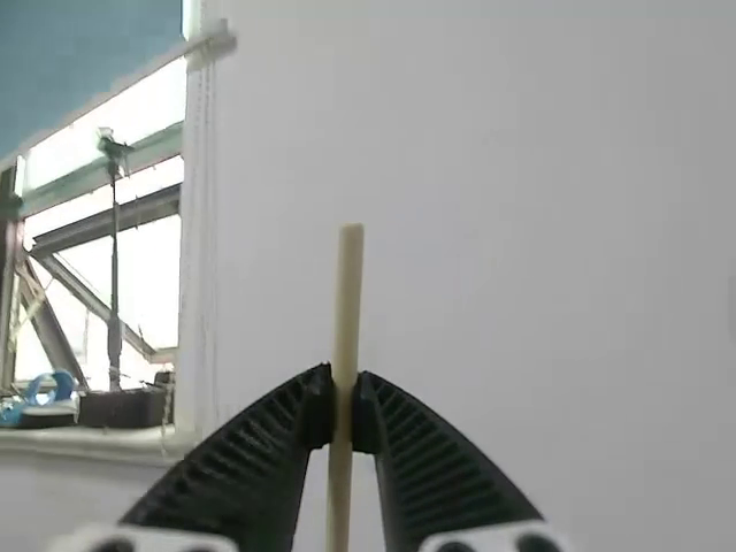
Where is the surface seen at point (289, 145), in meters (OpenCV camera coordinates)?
(-0.101, -0.147, 0.579)

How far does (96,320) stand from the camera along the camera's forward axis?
0.947 meters

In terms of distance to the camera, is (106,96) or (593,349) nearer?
(593,349)

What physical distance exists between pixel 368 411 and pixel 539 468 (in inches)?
13.40

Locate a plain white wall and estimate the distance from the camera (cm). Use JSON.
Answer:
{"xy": [541, 229], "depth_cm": 42.0}

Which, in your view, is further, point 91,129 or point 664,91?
point 91,129

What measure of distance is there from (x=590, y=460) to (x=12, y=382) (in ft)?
3.745

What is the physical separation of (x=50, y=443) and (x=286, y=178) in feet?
1.802

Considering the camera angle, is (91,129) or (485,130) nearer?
(485,130)

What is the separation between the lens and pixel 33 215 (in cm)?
108.9

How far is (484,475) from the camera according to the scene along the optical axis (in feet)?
0.295

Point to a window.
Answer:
(93, 229)

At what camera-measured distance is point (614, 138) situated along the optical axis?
0.394 metres

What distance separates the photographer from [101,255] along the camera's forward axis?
943 millimetres

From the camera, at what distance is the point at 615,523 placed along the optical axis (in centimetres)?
37.7

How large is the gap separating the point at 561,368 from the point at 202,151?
1.627 feet

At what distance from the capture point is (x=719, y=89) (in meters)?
0.359

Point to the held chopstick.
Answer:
[346,299]

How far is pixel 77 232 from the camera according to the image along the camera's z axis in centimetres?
100.8

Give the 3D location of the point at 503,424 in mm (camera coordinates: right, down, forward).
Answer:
(101, 121, 425)
